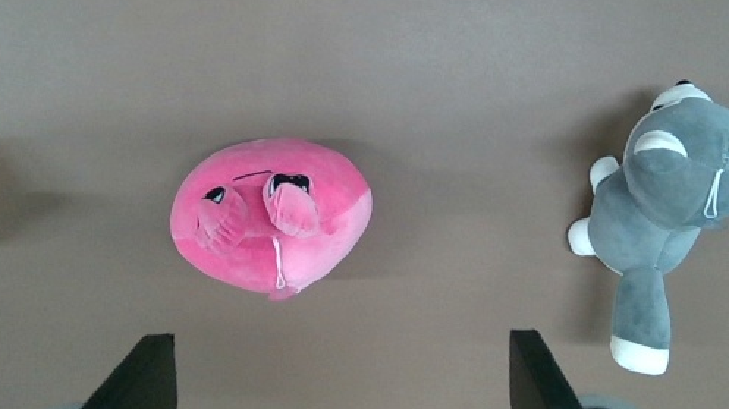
The straight-line distance between the gripper tips and the pink toy at column 270, row 213 is 11.5 in.
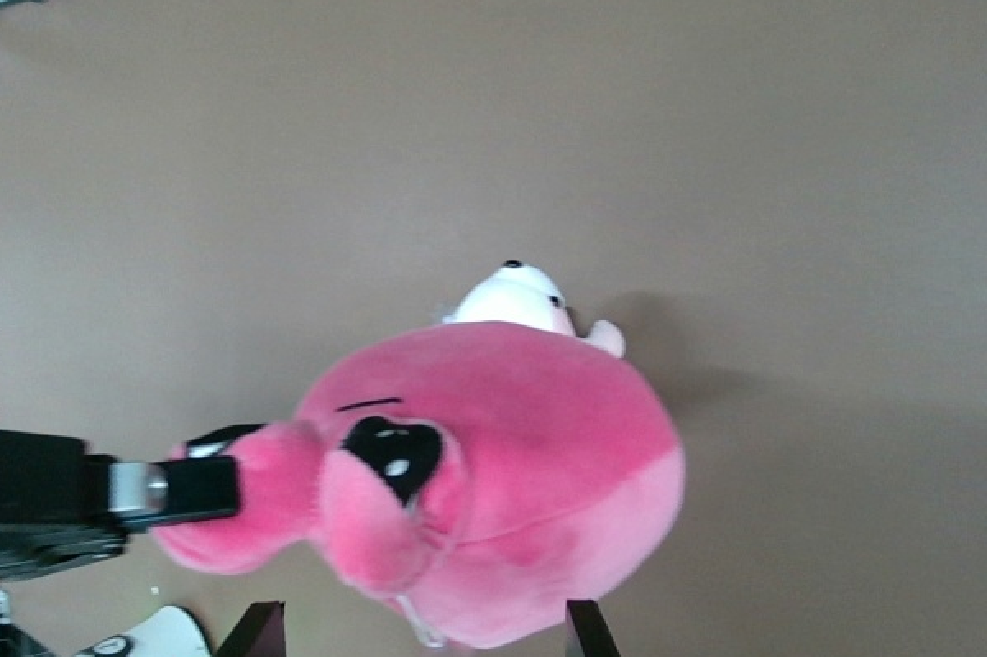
The straight-line distance between the gripper tips and the pink toy at column 482, row 472 is 1.8 in.
